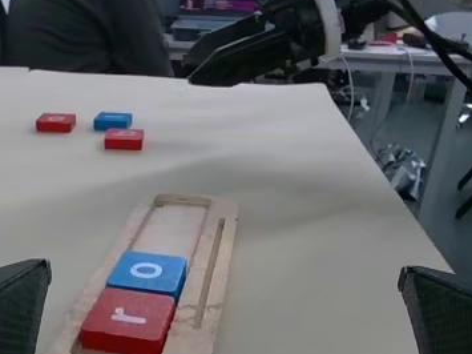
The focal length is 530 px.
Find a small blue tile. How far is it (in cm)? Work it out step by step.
Location: (141, 272)
Edges: (116, 266), (184, 279)
Apparent size = √((184 - 116)² + (279 - 266)²) = 69 px
Real size ≈ 3.2 cm
Depth = focal length · real size / apparent size = 530 · 3.2 / 69 = 24.6 cm
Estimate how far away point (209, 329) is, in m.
0.20
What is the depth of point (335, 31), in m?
0.34
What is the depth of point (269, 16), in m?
0.35
